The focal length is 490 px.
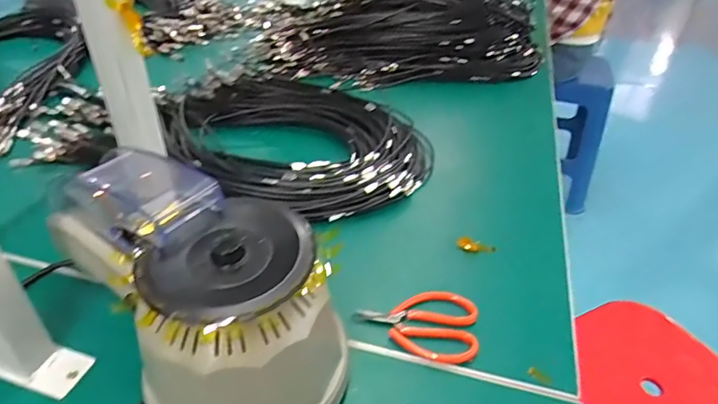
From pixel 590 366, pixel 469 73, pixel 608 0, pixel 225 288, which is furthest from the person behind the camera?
pixel 608 0

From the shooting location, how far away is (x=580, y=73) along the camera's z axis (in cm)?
166.9

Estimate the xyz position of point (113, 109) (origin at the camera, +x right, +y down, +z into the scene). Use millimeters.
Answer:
(-228, -86, 453)

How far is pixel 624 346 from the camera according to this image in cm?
75.5

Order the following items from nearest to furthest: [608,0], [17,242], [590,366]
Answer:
[17,242]
[590,366]
[608,0]

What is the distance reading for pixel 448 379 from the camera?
0.416 m

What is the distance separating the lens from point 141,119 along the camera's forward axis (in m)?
0.459

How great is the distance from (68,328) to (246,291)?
243mm

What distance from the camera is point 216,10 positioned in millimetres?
1120

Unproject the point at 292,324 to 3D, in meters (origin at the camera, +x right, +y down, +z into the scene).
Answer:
(-0.044, 0.081, 0.321)

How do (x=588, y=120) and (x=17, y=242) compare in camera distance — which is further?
(x=588, y=120)

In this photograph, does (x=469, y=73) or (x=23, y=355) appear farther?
(x=469, y=73)

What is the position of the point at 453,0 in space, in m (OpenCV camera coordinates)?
(0.179, -0.380, 0.918)

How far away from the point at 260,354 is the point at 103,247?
176mm

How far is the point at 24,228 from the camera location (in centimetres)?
56.5

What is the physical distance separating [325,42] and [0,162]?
0.572m

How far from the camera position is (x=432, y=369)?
0.420 metres

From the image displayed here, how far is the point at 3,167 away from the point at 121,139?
1.026 feet

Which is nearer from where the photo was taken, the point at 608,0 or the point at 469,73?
the point at 469,73

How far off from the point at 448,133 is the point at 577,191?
1.106 metres

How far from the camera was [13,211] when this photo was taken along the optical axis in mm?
582

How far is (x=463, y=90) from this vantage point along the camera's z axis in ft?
3.036

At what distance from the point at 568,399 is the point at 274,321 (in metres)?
0.261
